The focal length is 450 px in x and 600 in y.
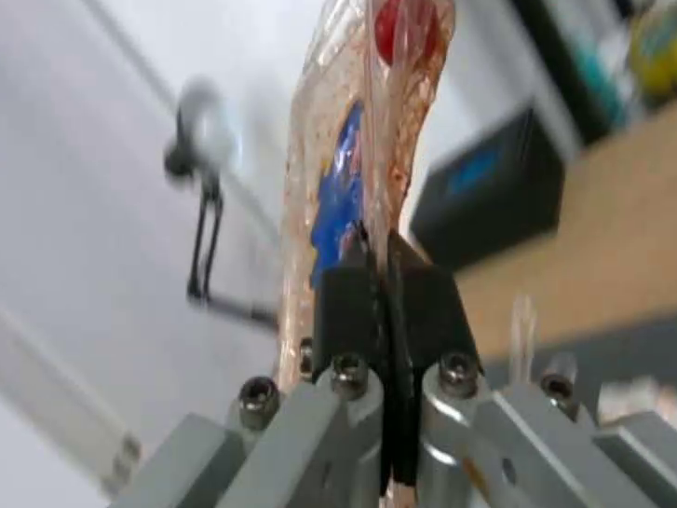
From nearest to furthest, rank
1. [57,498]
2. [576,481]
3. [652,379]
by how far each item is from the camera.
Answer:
[576,481] < [652,379] < [57,498]

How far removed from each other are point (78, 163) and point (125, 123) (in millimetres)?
165

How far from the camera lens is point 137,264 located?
116.8 centimetres

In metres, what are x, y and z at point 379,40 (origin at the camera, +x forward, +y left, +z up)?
(0.139, -0.013, 0.048)

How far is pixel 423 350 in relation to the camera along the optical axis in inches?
3.97

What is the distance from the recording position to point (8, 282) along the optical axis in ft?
3.464

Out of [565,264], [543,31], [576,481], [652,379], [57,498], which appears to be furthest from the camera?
[57,498]

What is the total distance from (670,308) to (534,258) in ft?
0.613

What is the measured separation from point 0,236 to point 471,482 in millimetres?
1274

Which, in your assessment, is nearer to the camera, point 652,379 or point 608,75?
point 652,379

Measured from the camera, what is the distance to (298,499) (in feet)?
0.226

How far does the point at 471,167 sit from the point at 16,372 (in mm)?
971

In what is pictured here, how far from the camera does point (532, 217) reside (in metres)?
0.582

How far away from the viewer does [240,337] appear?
4.031 feet

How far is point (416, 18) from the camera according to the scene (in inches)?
5.44

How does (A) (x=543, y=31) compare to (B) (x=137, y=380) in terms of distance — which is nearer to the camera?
(A) (x=543, y=31)

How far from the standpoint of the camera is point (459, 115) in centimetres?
70.8

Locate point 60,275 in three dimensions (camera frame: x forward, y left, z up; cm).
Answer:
(109.7, 67.2, -4.0)

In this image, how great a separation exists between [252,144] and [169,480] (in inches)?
36.53

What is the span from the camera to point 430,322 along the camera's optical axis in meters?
0.108

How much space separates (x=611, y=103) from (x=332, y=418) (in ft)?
2.975

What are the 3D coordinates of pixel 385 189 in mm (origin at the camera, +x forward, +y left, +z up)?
(133, -14, 14)

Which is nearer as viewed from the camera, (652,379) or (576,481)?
(576,481)
